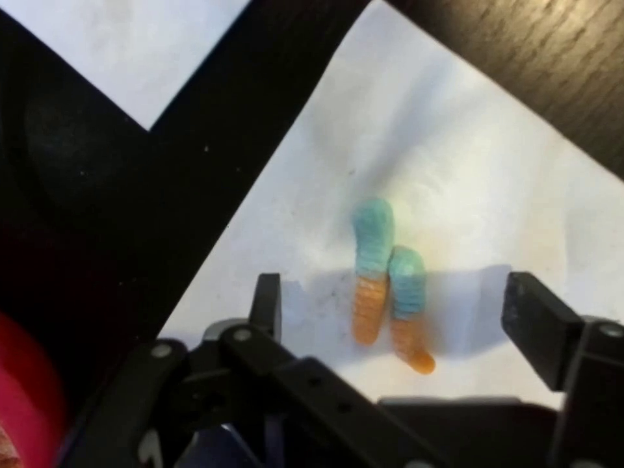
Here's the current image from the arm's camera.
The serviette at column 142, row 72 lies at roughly 6 inches from the camera.
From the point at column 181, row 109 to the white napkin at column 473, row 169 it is 4 inches.
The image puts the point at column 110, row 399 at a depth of 4 inches.
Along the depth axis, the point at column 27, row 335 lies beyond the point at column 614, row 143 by 1 inch.
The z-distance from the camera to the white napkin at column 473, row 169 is 6 inches.
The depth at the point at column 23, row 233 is 7 inches.
